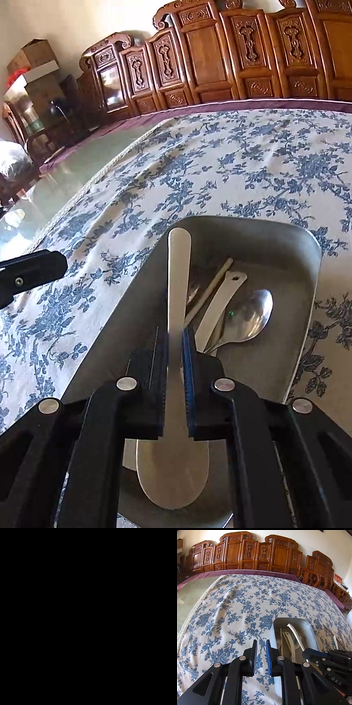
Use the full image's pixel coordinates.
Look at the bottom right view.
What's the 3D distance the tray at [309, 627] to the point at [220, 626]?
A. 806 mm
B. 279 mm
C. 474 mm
B.

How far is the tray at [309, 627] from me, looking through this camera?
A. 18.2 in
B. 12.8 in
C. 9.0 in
C.

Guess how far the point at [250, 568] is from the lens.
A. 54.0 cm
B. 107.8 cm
B.

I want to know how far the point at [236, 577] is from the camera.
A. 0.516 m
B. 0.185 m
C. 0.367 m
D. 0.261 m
A.

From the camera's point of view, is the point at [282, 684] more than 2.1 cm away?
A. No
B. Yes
B.

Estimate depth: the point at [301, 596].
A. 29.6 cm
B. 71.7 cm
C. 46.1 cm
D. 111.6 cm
C.

